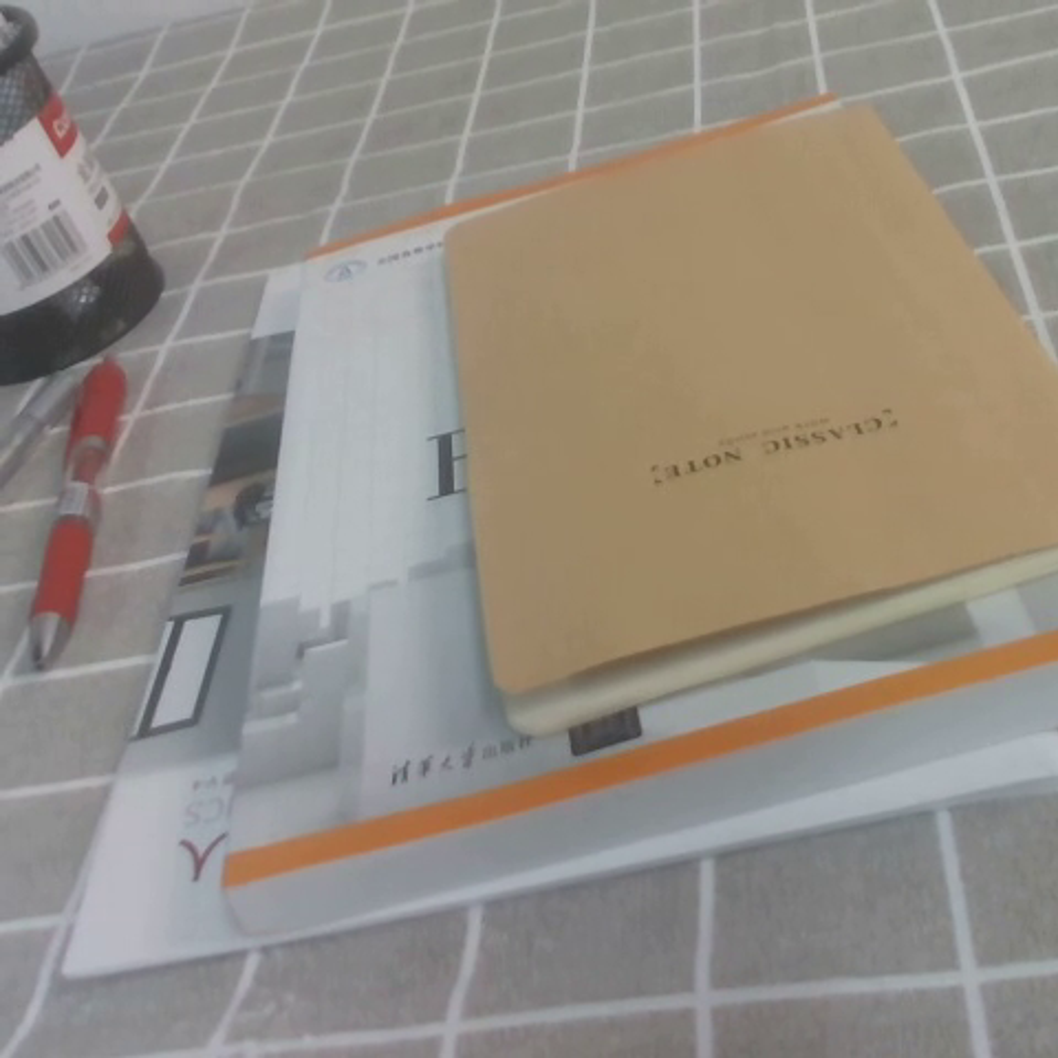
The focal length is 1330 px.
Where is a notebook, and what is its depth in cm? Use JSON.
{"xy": [772, 430], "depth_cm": 32.9}
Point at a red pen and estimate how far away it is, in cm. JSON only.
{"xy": [104, 386], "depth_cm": 47.2}
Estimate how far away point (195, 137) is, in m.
0.64
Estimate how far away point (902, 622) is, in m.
0.28
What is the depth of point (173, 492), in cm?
42.9
